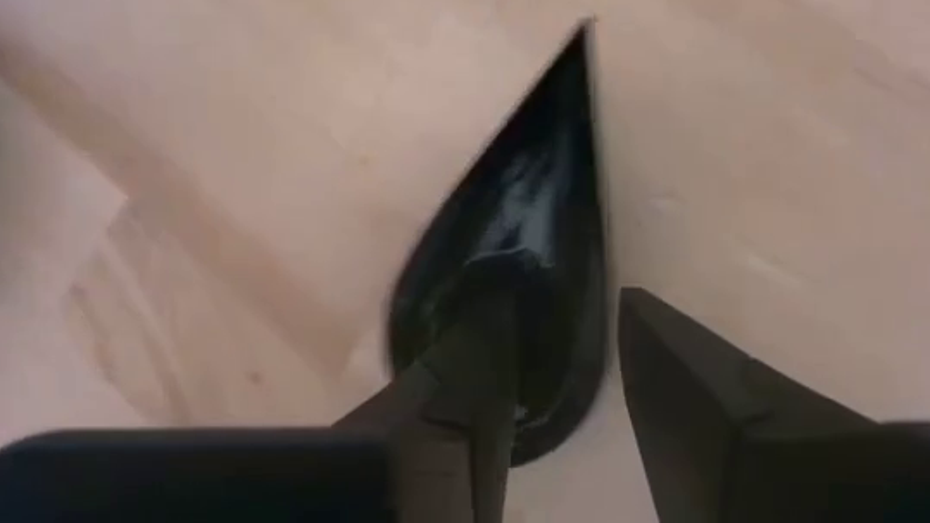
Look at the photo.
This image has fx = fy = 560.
Input: how far left or right do the fingers have to go to be in line with the teardrop plate seen at column 509, row 230
Output: Left 1.3 cm.
Input: How far ahead of the fingertips is the teardrop plate seen at column 509, row 230, measured along the gripper's pointing direction?
Output: 1.5 cm.
Input: In the tool frame, what's the up-or-down component of the offset to the teardrop plate seen at column 509, row 230 from the tool axis?
Output: Up 1.1 cm.
